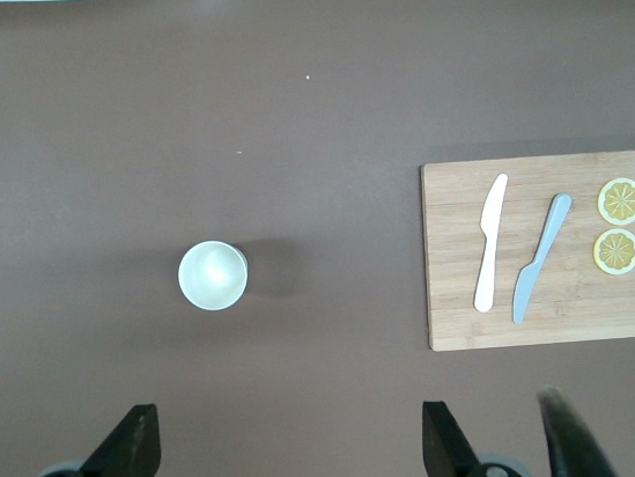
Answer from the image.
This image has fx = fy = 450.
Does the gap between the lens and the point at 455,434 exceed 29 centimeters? No
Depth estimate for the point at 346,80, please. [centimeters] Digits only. 56.3
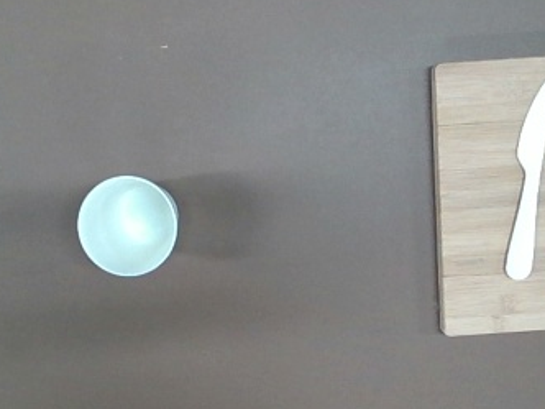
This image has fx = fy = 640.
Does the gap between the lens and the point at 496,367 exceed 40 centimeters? Yes
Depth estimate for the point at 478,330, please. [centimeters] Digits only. 56.1
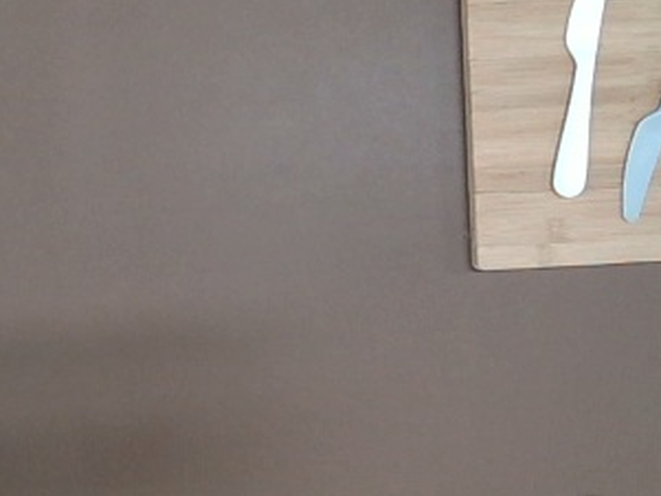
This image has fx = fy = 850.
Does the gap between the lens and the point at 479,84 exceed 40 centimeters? Yes
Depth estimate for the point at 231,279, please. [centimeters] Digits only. 61.4
